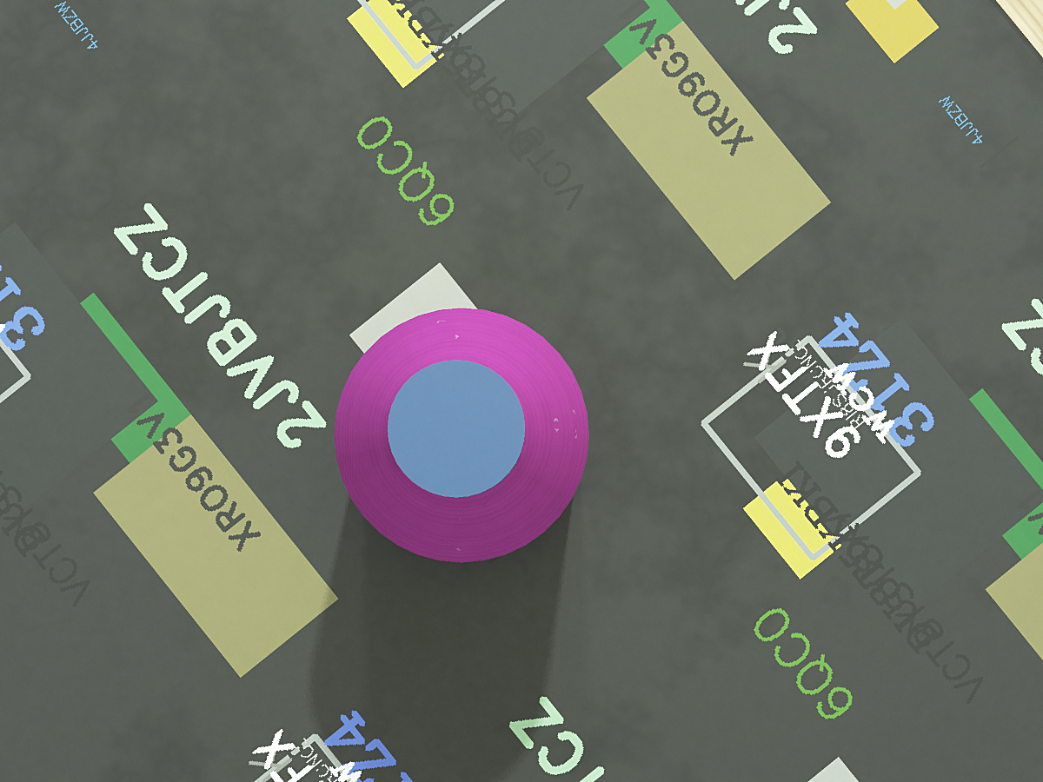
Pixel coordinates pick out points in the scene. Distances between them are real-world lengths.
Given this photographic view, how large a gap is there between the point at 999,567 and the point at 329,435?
0.19m

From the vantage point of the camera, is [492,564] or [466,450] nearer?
[466,450]

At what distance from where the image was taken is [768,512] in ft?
2.32

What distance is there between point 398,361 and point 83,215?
0.536ft

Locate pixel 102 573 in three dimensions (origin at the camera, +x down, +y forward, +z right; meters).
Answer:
(0.051, 0.705, -0.117)

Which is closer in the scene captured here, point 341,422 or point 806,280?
point 341,422

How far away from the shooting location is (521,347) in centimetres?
58.9

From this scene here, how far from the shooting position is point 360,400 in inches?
23.18

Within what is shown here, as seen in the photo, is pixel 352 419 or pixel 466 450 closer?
pixel 466 450

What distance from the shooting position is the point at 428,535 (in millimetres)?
588

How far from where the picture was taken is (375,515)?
1.946ft

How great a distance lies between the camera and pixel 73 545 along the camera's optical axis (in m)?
0.71

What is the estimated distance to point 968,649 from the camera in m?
0.70

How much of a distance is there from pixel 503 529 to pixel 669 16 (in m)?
0.19

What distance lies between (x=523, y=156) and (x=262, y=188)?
7.4 centimetres

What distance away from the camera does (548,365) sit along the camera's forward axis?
0.59 metres

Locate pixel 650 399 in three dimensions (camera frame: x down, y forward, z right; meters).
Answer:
(0.002, 0.708, 0.036)
